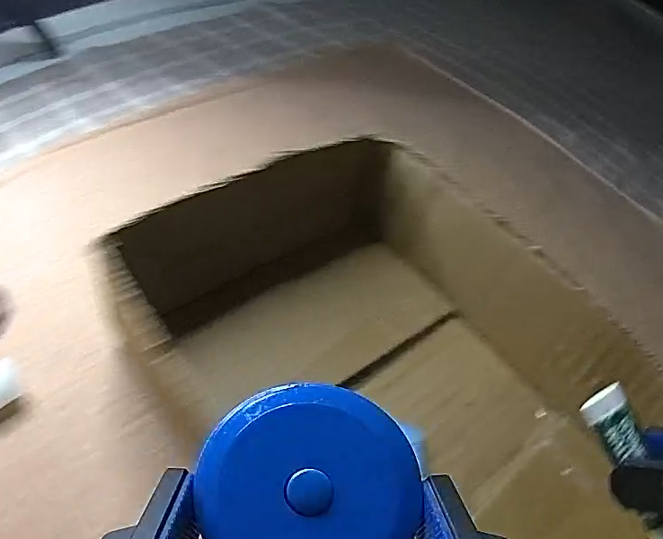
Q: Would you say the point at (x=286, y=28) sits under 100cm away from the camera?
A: yes
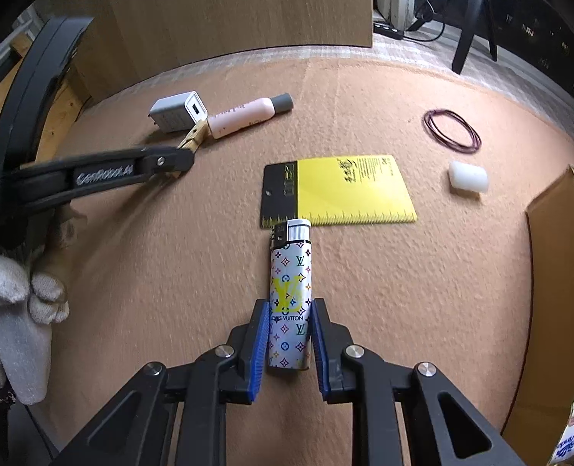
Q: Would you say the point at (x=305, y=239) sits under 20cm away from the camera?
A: yes
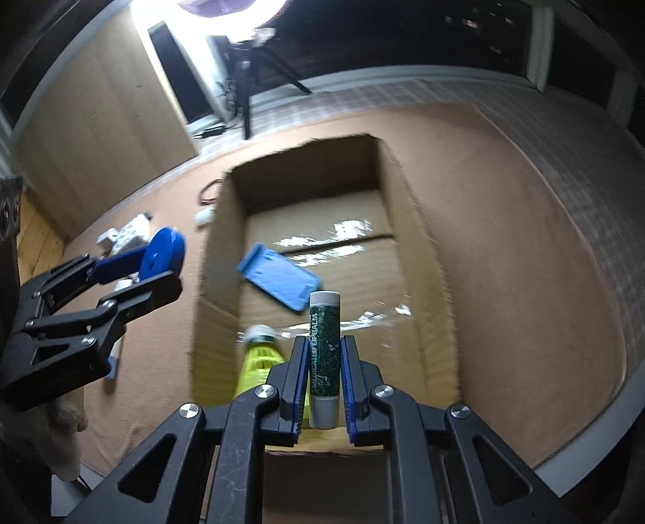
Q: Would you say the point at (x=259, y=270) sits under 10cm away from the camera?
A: no
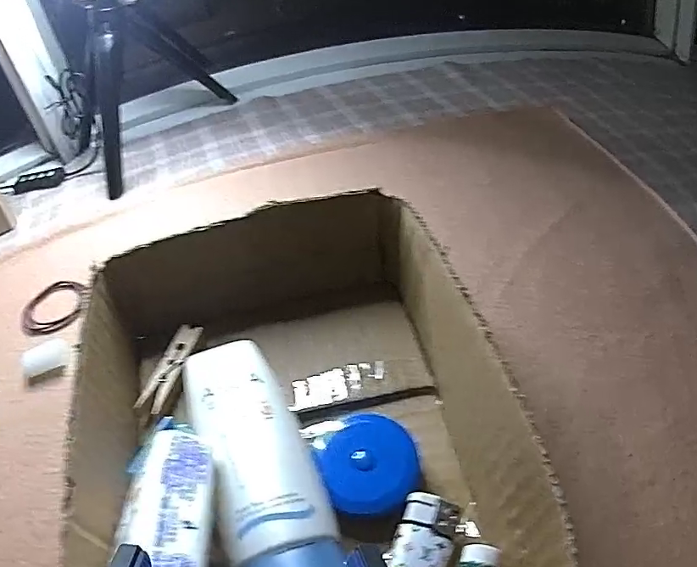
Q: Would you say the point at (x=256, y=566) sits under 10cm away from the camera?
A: no
